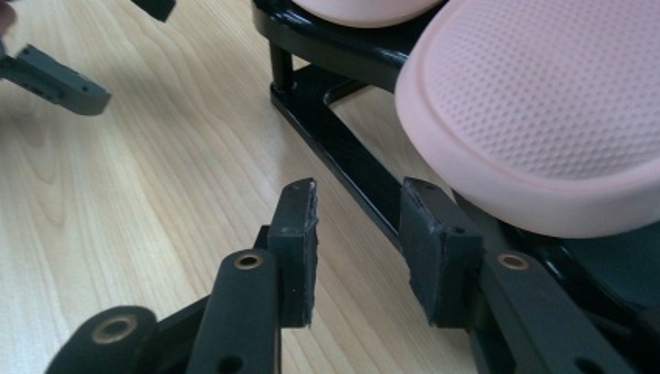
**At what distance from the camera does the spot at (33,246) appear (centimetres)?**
~21cm

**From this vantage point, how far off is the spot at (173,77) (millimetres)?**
~297mm

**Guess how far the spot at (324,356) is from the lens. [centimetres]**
~18cm

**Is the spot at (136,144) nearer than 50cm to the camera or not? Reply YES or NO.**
YES

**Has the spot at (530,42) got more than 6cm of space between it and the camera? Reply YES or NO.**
YES

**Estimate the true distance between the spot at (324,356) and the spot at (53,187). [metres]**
~0.22m

